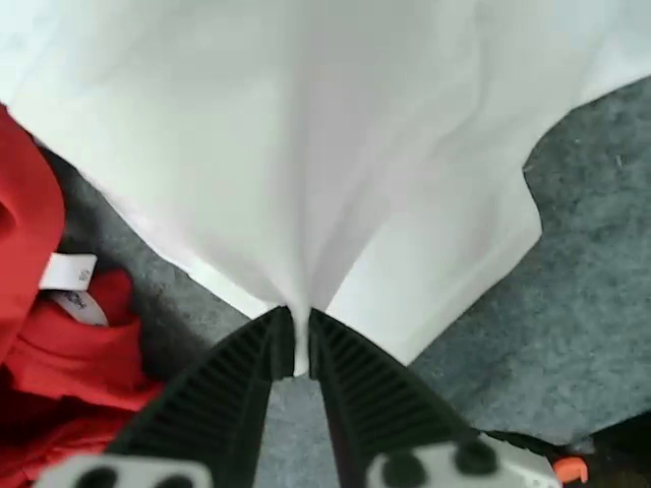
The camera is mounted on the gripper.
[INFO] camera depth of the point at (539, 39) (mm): 147
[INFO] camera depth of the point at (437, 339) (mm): 216
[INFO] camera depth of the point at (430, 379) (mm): 228
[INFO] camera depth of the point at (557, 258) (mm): 198
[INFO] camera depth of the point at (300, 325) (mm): 134
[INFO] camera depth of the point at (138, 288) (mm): 193
